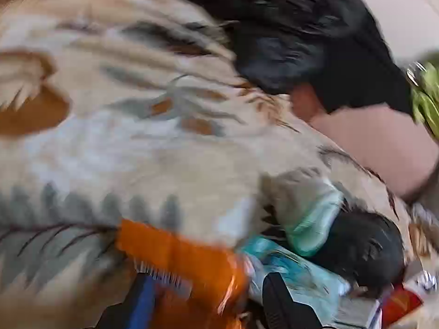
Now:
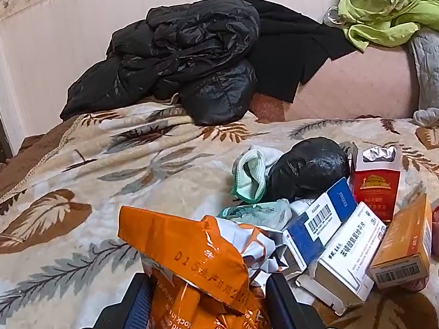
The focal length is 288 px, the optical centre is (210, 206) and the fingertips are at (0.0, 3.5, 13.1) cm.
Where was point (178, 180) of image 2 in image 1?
[219, 155]
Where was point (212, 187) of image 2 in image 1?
[247, 186]
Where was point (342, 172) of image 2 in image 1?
[394, 276]
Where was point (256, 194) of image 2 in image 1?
[309, 245]
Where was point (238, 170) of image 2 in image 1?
[313, 208]
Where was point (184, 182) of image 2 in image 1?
[225, 164]
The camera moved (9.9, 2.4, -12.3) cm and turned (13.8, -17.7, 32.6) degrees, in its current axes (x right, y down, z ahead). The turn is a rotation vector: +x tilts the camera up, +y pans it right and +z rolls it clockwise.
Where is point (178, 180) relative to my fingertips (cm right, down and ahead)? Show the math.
Match in image 1: (219, 155)
Lens distortion: small
Without the rotation = (219, 155) rotated by (-13.8, 17.7, -32.6) degrees = (296, 199)
Disparity in x = 296 - 178 = 118 px
Pixels from centre = 296 - 210 = 86 px
Depth = (focal length * move right - pixels from centre * move ahead) / disparity = (288 * 9.9 - 86 * (-12.3)) / 118 = (2851.2 - (-1057.8)) / 118 = 3909 / 118 = 33.1 cm
Right of the camera = (x - centre x) * depth / focal length = (178 - 210) * 33.1 / 288 = -3.7 cm
Down from the camera = (y - centre y) * depth / focal length = (180 - 206) * 33.1 / 288 = -3.0 cm
Offset = (right, down, depth) - fingertips = (-3.7, -3.0, 33.1) - (0.0, 3.5, 13.1) = (-3.7, -6.5, 20.0) cm
Would closing now pinch that exact spot? no
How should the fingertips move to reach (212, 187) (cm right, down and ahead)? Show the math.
Match in image 1: (247, 186)
Lens distortion: small
Without the rotation = (247, 186) rotated by (-13.8, 17.7, -32.6) degrees = (341, 209)
Disparity in x = 341 - 212 = 129 px
Pixels from centre = 341 - 210 = 131 px
Depth = (focal length * move right - pixels from centre * move ahead) / disparity = (288 * 9.9 - 131 * (-12.3)) / 129 = (2851.2 - (-1611.3)) / 129 = 4462.5 / 129 = 34.6 cm
Right of the camera = (x - centre x) * depth / focal length = (212 - 210) * 34.6 / 288 = 0.2 cm
Down from the camera = (y - centre y) * depth / focal length = (187 - 206) * 34.6 / 288 = -2.3 cm
Offset = (right, down, depth) - fingertips = (0.2, -2.3, 34.6) - (0.0, 3.5, 13.1) = (0.2, -5.8, 21.5) cm
Would closing now pinch that exact spot? no
